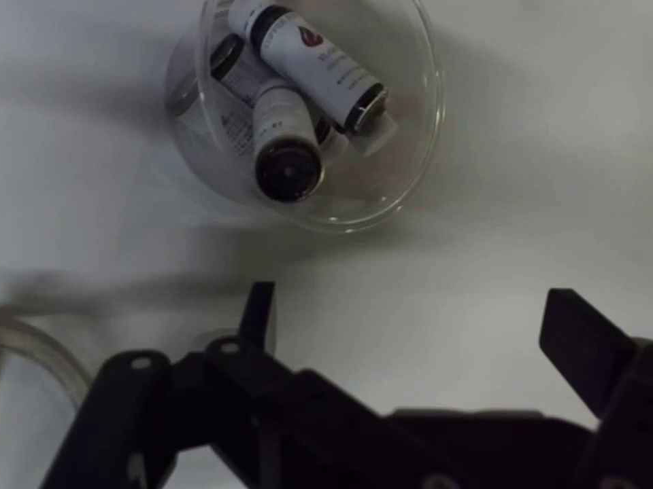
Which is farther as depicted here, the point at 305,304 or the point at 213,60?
the point at 305,304

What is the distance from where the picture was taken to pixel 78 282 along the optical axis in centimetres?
21.2

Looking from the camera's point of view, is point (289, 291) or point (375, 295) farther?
point (375, 295)

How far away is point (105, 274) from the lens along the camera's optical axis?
0.218 m

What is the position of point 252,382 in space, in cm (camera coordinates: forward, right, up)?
(10.0, -1.5, -2.8)

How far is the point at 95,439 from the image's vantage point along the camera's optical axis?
85mm

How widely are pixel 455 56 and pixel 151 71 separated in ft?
0.693

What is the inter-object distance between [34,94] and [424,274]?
24.4 cm

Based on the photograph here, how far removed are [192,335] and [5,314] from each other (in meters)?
0.080

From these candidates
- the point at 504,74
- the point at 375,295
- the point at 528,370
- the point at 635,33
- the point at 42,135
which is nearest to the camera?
the point at 42,135

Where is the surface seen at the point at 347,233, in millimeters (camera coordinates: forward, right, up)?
(298, 12, 6)

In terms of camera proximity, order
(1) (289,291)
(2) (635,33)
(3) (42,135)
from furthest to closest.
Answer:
(2) (635,33) > (1) (289,291) > (3) (42,135)

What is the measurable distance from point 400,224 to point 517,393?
0.195 meters

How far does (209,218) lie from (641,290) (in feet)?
1.590

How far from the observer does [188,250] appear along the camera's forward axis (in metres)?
0.240

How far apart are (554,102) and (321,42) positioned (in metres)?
0.284

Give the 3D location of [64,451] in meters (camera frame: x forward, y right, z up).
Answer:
(0.082, -0.043, -0.034)

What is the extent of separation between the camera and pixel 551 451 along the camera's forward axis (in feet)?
0.287

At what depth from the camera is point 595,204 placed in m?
0.465

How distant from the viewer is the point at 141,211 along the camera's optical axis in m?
0.226

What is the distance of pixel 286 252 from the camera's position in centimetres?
27.3

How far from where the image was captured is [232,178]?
0.251m

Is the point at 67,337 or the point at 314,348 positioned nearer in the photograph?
the point at 67,337
